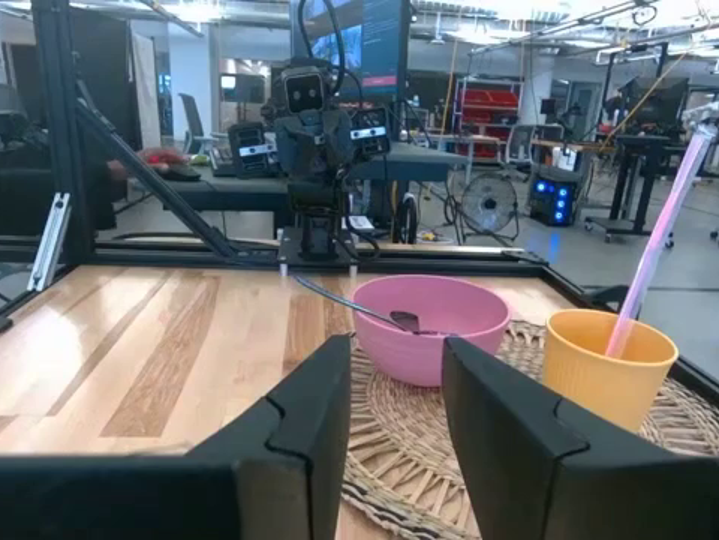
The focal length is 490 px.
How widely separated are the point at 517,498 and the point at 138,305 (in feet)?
2.023

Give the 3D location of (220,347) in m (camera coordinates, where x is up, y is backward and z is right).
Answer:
(-0.083, -0.518, -0.149)

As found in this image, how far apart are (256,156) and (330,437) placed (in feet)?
1.756

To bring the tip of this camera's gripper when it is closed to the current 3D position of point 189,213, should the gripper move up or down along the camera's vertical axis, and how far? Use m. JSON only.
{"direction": "up", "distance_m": 0.107}

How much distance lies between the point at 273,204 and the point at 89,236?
453 mm

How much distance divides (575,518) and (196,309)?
599 millimetres

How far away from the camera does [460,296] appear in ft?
1.685

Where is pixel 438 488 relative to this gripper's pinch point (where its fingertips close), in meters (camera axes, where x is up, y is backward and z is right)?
(-0.132, -0.227, 0.045)

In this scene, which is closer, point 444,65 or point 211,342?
point 211,342

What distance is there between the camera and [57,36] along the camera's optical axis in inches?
25.02

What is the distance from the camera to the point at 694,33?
5.009 meters

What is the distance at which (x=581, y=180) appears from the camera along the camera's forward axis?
4.986 meters

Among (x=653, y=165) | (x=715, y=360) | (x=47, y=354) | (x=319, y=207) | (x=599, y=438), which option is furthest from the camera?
(x=653, y=165)

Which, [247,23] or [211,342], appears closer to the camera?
[211,342]

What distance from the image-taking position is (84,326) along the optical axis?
1.787ft

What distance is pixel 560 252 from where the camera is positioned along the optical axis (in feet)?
13.944

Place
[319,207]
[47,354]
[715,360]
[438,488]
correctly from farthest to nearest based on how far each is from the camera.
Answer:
[715,360]
[319,207]
[47,354]
[438,488]

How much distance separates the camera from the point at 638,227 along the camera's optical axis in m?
4.777

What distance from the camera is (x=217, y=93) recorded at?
494.1 cm

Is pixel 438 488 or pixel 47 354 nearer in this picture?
pixel 438 488

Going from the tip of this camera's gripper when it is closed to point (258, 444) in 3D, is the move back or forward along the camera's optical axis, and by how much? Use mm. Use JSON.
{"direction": "back", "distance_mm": 49}

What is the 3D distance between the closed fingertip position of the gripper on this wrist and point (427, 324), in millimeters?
423

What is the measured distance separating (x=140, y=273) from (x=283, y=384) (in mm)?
712

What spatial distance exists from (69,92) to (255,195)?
474 millimetres

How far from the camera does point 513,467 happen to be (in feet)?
0.231

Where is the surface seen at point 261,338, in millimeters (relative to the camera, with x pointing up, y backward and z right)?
(-77, -543, -110)

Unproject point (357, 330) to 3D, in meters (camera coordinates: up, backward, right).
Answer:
(-0.055, -0.439, -0.002)
